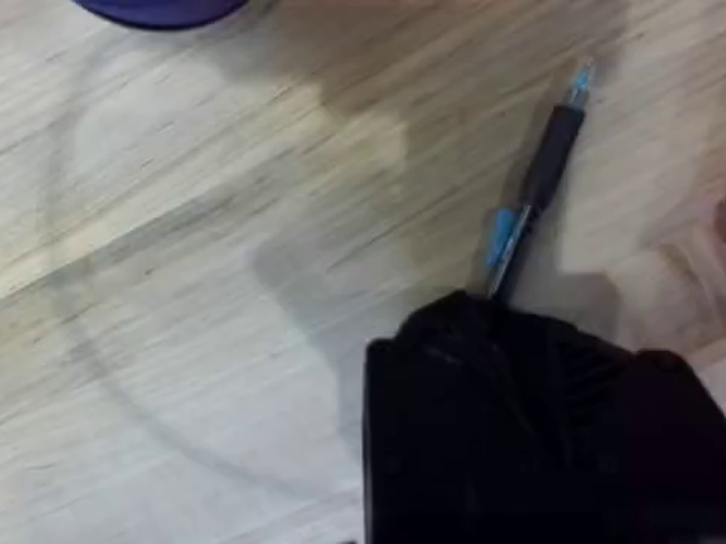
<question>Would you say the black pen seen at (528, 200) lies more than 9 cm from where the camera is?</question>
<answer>yes</answer>
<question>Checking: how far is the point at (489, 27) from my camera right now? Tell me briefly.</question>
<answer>About 18.5 cm.</answer>
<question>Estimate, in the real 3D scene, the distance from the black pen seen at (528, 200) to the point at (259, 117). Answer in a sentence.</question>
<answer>That's roughly 9.9 cm.</answer>
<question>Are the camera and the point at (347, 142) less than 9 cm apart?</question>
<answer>no</answer>
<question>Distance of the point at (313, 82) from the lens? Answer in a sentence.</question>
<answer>I'd say 19.1 cm.</answer>
